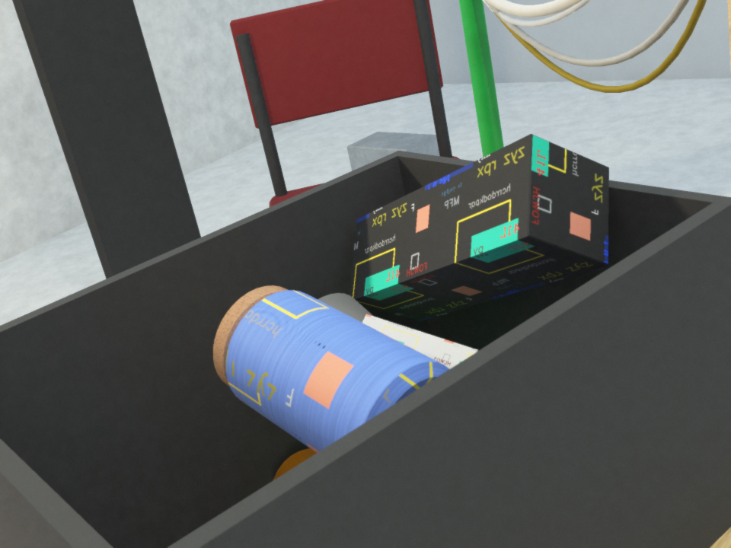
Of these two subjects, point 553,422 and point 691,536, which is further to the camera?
point 691,536

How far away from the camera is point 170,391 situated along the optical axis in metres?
0.661

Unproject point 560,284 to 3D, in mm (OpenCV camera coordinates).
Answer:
(139, 7, 667)

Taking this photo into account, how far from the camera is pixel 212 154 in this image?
430.0 cm

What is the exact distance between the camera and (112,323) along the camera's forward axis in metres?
0.623

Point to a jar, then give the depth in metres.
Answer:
(313, 364), 0.507 metres

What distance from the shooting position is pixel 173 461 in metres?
0.674

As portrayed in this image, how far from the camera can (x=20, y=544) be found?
46.8cm

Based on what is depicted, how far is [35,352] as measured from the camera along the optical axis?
0.593m

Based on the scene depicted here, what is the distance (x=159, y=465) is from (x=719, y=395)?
379 mm

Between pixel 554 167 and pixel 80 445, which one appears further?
pixel 80 445

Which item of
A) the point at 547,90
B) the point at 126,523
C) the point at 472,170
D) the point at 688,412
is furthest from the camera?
the point at 547,90

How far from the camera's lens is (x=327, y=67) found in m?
2.009

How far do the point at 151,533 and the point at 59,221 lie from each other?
3.271 metres

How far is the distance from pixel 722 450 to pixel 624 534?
100 millimetres

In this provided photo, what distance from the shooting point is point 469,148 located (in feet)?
12.185

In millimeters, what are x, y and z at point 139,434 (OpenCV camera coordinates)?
(-157, 111, 652)

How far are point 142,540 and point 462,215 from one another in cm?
32.5
